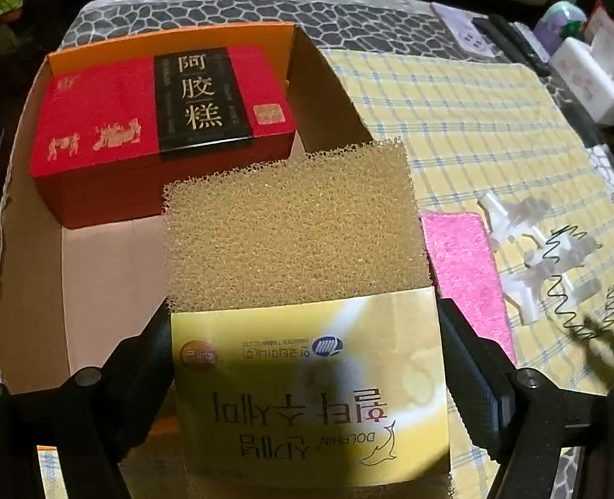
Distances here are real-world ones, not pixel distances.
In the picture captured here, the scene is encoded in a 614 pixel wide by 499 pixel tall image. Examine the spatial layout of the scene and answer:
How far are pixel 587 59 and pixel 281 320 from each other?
73.4 cm

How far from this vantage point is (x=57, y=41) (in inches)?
32.77

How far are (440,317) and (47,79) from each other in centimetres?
32.8

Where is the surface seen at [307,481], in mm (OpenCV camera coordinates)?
(0, 57, 77)

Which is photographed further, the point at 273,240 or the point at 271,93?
the point at 271,93

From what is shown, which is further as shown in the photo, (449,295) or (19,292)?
(449,295)

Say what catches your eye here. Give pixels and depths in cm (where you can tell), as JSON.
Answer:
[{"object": "wire spring", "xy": [559, 292]}, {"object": "coarse yellow sponge", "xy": [299, 250], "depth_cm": 9.2}, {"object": "white tissue box", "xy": [589, 83], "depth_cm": 47.2}, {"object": "pink sponge", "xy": [464, 274], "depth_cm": 29.5}, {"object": "open orange carton", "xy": [102, 286], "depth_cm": 25.1}, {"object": "red gift box", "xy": [102, 125], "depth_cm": 22.3}]

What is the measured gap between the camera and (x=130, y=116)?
0.230 metres

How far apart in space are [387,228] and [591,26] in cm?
80.6

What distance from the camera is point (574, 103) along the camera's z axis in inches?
19.98

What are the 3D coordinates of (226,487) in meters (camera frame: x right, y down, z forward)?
(-0.020, 0.062, 0.079)

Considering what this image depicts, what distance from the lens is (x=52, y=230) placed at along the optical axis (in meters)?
0.238

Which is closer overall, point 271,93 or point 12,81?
point 271,93

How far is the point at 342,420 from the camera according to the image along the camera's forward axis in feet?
0.260

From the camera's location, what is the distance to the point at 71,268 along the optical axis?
0.250 meters

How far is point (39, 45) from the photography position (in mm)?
838

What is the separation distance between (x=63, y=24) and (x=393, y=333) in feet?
4.071

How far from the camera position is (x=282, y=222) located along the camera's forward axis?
0.095 m
